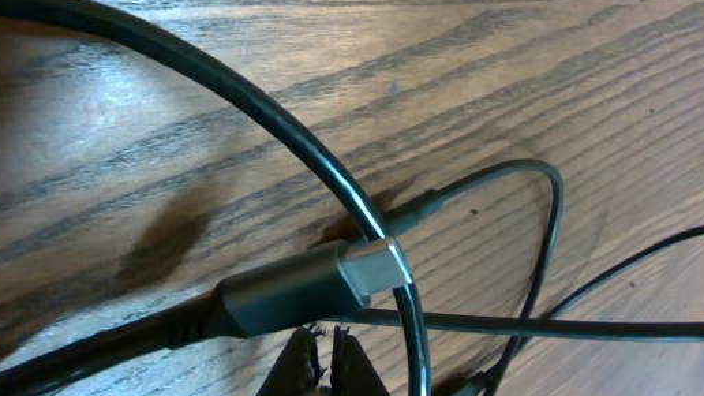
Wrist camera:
In terms of distance from the camera, by what margin does point (x=423, y=210) exceed point (x=134, y=77), in inches? Number only.

2.0

depth from camera for point (x=315, y=160)
In inches, please. Number only.

3.3

Is the camera closer to point (x=137, y=70) than to point (x=570, y=376)?

yes

Would you say point (x=92, y=17) is behind point (x=609, y=105), depth-wise, from the camera's view?

no

How far off is point (x=92, y=17) from point (x=315, y=160), in inches? Number only.

1.7

Estimate the distance that separates point (x=609, y=105) and point (x=134, y=77). In inches, please. Number only.

7.6

